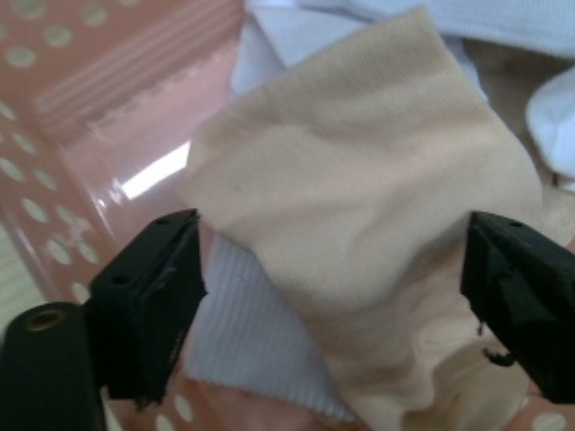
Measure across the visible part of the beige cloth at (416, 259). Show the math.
Actual size ≈ 12.8 cm
Endpoints: (282, 76), (520, 401)
Size in the image = sqrt((520 - 282)^2 + (401 - 76)^2) = 403 px
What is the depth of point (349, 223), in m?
0.099
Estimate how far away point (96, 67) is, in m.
0.158
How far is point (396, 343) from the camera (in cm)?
10.4
